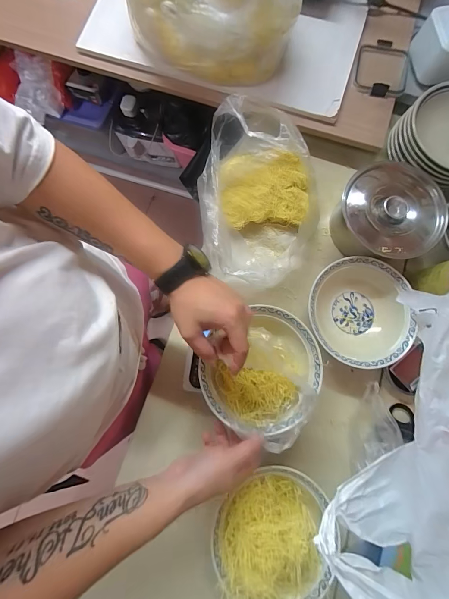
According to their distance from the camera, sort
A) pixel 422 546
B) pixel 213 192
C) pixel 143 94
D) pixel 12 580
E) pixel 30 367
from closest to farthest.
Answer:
pixel 30 367
pixel 12 580
pixel 422 546
pixel 213 192
pixel 143 94

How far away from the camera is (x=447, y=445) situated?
1.099 feet

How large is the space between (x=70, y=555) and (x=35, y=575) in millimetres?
28

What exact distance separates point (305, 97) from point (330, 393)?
0.57 m

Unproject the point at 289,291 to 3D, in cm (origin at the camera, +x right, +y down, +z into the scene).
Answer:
(12.8, -2.6, 59.7)

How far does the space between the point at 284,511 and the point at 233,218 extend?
48.1 cm

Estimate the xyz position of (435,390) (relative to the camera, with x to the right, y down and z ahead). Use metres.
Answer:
(0.220, 0.089, 0.326)

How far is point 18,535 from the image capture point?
0.34 m

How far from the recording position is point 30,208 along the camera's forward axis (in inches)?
12.76

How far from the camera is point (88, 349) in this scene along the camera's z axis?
1.084 feet

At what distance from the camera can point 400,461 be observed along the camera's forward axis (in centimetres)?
36.6

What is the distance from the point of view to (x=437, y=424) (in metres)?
0.33

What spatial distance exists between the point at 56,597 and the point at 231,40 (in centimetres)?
71.9

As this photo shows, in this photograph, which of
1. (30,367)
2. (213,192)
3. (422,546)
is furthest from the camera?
(213,192)

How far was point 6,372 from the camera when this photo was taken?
0.26 m

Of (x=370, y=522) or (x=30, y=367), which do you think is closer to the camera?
(x=30, y=367)

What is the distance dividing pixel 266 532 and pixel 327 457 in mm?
147

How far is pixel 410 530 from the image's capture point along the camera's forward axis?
1.216 ft

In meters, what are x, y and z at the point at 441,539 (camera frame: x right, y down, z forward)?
(0.234, 0.249, 0.361)

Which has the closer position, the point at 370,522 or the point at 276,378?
the point at 370,522

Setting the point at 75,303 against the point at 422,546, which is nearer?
the point at 75,303

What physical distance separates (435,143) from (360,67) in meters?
0.22

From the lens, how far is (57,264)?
1.094ft
